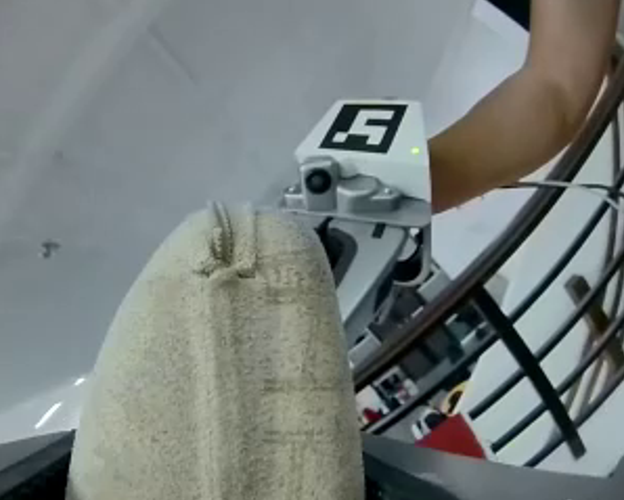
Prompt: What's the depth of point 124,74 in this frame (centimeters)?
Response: 255.6 cm

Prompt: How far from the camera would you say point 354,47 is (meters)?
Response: 5.259 m

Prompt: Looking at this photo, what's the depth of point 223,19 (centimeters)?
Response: 306.9 cm

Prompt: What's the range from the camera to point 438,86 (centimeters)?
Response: 682.0 cm

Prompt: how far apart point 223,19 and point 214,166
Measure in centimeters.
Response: 228.9 cm

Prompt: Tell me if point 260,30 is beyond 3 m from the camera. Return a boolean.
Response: True

